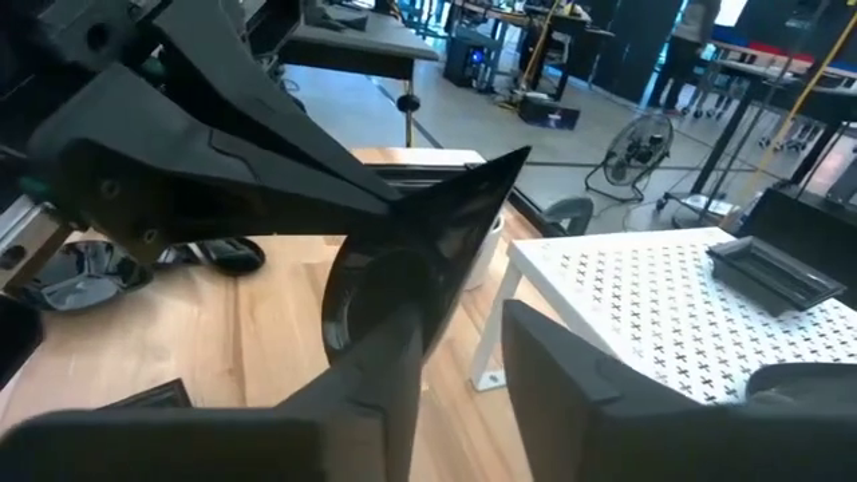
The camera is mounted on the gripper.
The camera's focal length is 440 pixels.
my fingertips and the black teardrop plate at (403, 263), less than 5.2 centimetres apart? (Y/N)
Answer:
Y.
